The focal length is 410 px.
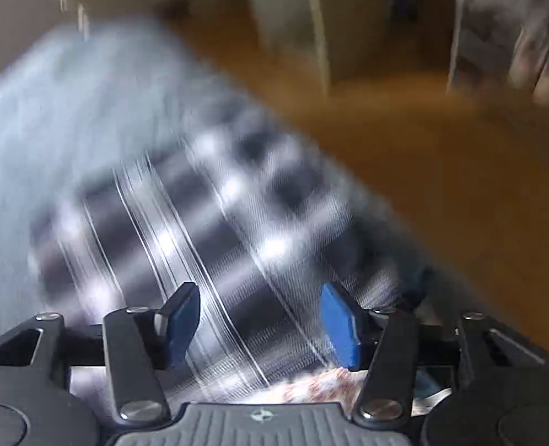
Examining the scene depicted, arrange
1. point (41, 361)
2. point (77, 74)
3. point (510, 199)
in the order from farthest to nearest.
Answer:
point (510, 199) → point (77, 74) → point (41, 361)

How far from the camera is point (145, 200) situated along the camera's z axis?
0.277m

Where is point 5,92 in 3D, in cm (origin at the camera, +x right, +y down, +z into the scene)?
(-53.1, -24.9, 64.2)

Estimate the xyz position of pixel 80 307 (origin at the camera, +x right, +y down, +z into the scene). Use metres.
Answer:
(-0.130, 0.059, 0.247)

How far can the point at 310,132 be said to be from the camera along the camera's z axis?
3.658ft

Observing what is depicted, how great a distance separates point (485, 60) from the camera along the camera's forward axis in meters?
0.919

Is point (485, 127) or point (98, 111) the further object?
point (485, 127)

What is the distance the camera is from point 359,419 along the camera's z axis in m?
0.059

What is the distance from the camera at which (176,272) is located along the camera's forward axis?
0.779 feet

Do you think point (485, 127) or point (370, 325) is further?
point (485, 127)

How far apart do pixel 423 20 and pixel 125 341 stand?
4.068 feet

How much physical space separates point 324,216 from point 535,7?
0.847 m

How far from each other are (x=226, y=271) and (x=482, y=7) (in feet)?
3.250

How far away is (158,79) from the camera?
1.800 feet

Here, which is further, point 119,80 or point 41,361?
point 119,80

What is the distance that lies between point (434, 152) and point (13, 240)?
95.8 cm

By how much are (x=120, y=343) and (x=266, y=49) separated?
4.615 ft

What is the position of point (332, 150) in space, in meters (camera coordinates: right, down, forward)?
(0.157, -0.194, 1.072)

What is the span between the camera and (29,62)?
67.7 centimetres

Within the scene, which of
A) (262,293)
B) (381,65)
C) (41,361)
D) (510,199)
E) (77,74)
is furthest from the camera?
(381,65)

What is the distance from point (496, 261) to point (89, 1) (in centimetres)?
154.9

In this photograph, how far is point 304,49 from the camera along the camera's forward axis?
121.9 centimetres

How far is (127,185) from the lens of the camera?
29.0 centimetres
